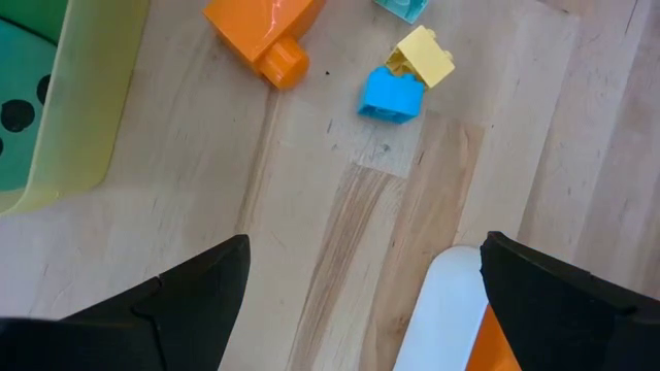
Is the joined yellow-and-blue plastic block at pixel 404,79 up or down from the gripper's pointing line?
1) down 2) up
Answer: 2) up
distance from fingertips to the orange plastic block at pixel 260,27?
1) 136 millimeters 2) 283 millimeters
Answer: 1) 136 millimeters
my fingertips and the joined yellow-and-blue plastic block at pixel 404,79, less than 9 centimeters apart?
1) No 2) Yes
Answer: 1) No
